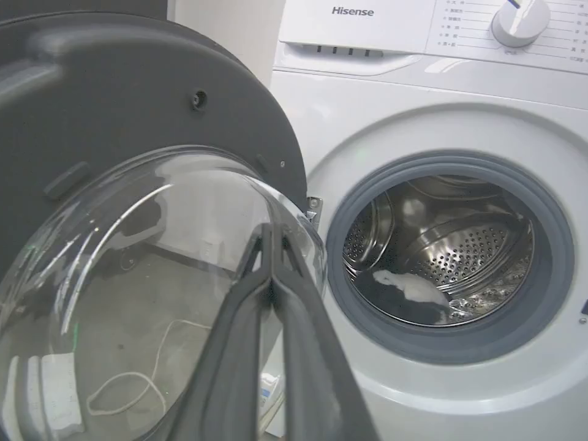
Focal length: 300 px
Prompt: What is the direct line distance between the door at pixel 88,110 and the spot at pixel 155,118 (cm)? Leave out the unit.
Response: 4.2

Prompt: how far away is the spot at pixel 467,356 from the spot at pixel 374,59
[cm] Leave out the unit.
Response: 46.8

Prompt: Range to the spot at pixel 374,59 (cm)? Leave out the unit.
Response: 39.5

Prompt: What is the direct line distance between the spot at pixel 495,232 and the spot at pixel 471,380 (cm)? Leave out the unit.
Response: 35.0

Prompt: Which is nearer to us in this shot, the door at pixel 88,110 or the spot at pixel 471,380?
Response: door at pixel 88,110

Prompt: Please report the distance between the lens and the spot at pixel 57,127. [cm] Leave out the unit.
Response: 15.1

Prompt: between the spot at pixel 491,400 and the spot at pixel 495,232 which is further from camera
Response: spot at pixel 495,232

